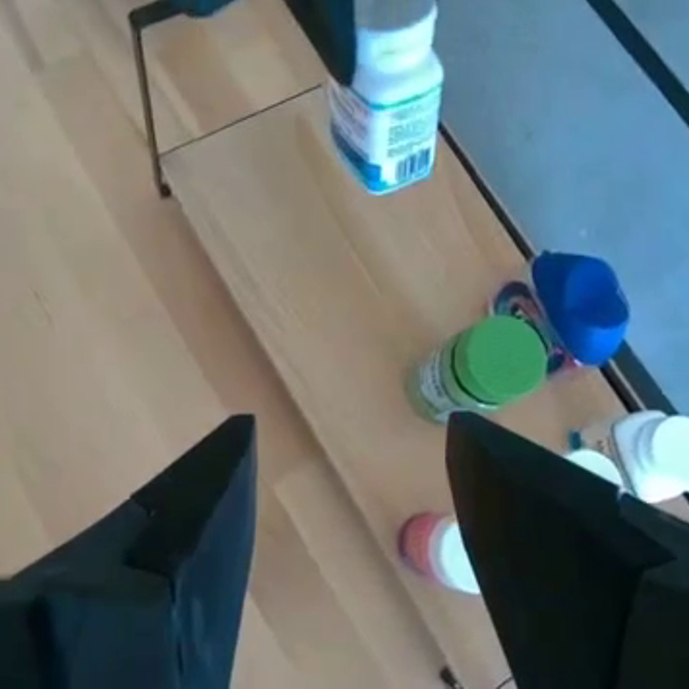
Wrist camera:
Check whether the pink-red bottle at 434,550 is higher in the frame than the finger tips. No.
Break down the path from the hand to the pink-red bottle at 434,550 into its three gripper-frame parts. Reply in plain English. The fingertips need to go 68 millimeters to the right, 171 millimeters down and 179 millimeters forward.
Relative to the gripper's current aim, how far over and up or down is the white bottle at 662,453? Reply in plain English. The offset is 191 millimeters to the right and 121 millimeters down.
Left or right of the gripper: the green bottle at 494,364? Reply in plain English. That's right.
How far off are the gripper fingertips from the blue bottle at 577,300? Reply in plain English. The gap is 286 millimeters.
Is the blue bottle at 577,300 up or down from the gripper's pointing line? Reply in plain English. In the end effector's frame, pointing straight at the blue bottle at 577,300 requires the gripper to move down.
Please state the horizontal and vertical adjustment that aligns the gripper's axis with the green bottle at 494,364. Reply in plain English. In the gripper frame, pointing the fingers straight at the green bottle at 494,364 calls for a shift of 97 millimeters to the right and 73 millimeters down.
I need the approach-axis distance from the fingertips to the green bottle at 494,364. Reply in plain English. 206 millimeters in the pointing direction.
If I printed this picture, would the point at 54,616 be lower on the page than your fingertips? Yes.
